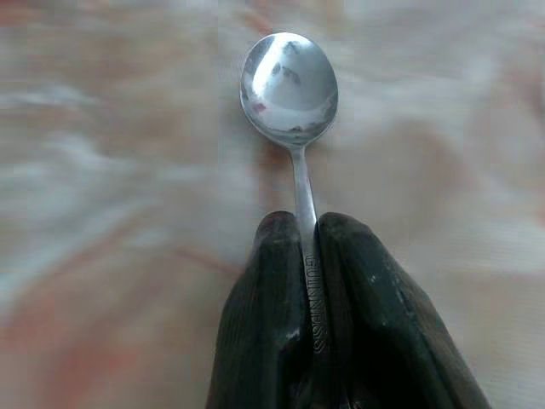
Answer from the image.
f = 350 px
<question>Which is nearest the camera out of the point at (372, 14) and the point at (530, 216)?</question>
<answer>The point at (530, 216).</answer>
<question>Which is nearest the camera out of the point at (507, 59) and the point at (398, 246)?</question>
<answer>The point at (398, 246).</answer>
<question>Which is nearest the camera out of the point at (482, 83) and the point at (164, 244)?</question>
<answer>The point at (164, 244).</answer>
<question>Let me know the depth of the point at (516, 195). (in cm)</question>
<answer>~12.0 cm.</answer>
